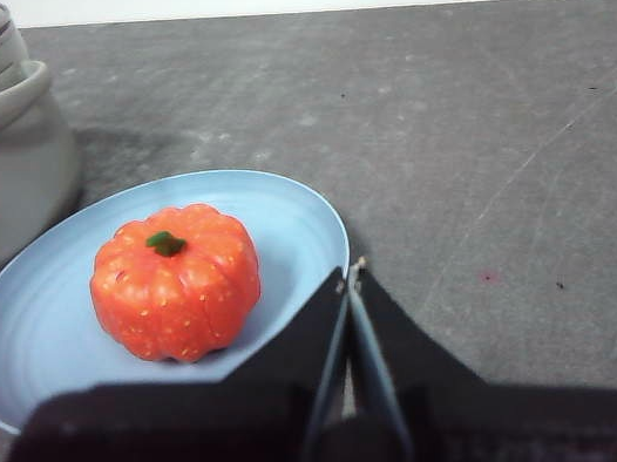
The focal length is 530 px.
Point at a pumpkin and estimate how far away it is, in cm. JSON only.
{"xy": [175, 280], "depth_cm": 24.0}
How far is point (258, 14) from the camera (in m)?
0.786
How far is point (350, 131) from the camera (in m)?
0.449
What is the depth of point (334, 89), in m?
0.526
